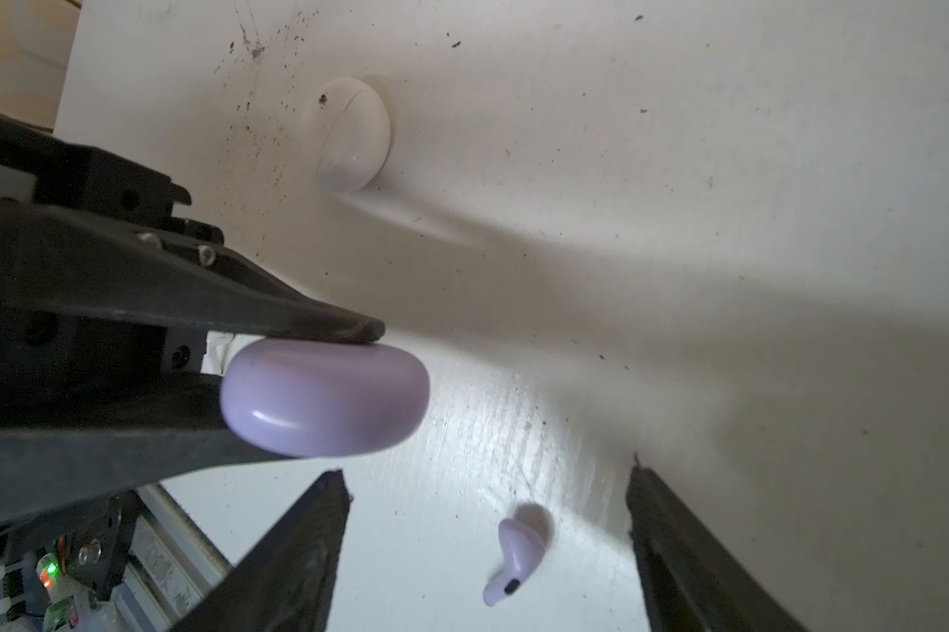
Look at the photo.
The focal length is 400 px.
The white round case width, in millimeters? 40 millimetres
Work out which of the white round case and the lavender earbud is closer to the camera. the lavender earbud
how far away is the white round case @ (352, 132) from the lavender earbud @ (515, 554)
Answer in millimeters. 163 millimetres
